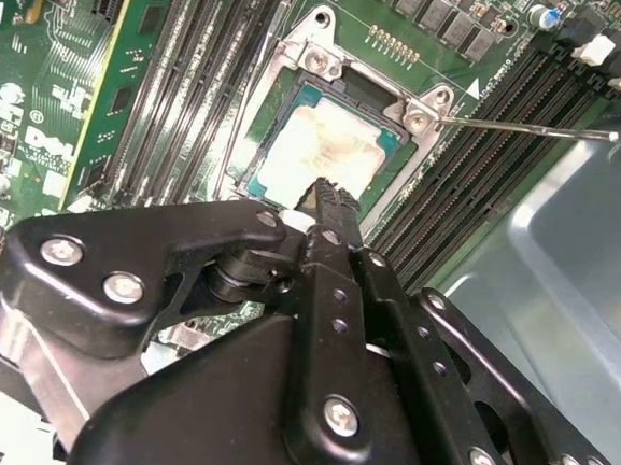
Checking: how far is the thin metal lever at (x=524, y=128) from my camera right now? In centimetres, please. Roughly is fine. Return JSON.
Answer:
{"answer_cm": 13}
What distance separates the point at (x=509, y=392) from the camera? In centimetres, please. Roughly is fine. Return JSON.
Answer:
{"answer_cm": 10}
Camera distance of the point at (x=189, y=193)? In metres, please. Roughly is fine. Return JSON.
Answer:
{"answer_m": 0.19}
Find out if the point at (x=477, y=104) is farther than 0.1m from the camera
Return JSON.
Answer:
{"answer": true}
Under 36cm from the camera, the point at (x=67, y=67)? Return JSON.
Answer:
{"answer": true}
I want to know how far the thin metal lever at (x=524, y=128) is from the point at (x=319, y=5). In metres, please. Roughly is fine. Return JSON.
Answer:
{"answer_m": 0.08}
